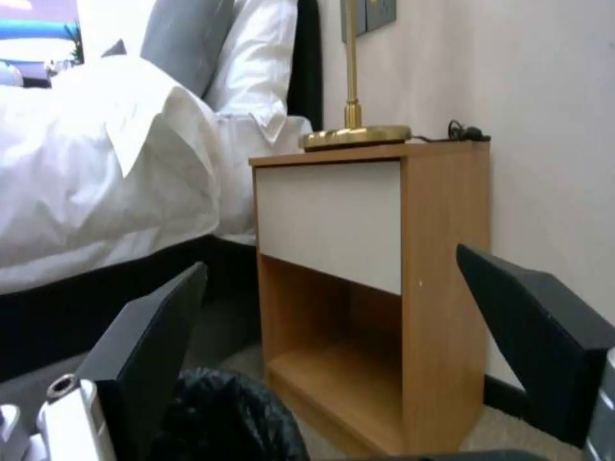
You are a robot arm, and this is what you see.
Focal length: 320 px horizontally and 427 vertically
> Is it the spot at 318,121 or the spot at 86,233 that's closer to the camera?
spot at 86,233
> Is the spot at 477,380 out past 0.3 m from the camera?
yes
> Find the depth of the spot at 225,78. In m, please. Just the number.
0.871
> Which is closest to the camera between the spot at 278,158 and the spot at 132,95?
spot at 132,95
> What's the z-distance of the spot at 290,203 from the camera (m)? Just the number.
0.612
